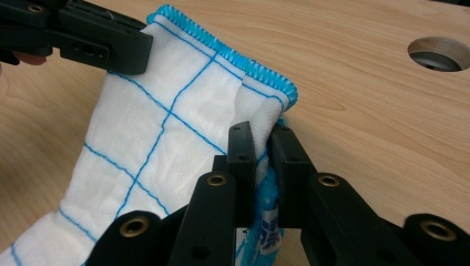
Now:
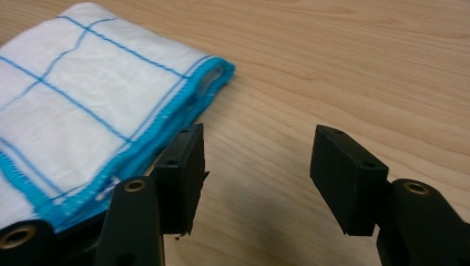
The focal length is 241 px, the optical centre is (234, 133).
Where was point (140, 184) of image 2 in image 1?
on the gripper
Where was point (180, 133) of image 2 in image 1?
on the gripper
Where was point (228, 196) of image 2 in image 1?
out of view
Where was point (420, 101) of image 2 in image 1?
out of view
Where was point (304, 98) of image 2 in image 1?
out of view
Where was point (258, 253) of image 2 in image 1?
out of view
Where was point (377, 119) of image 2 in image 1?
out of view
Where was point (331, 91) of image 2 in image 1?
out of view
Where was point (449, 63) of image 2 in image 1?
out of view
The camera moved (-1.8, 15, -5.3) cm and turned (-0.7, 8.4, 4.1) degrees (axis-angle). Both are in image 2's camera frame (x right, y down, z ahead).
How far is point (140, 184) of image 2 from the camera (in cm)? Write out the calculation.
Same point in image 1: it moves with the camera, so can't triangulate
Depth ≈ 6.9 cm
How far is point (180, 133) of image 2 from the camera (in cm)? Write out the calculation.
Same point in image 1: it moves with the camera, so can't triangulate
Depth ≈ 9.1 cm
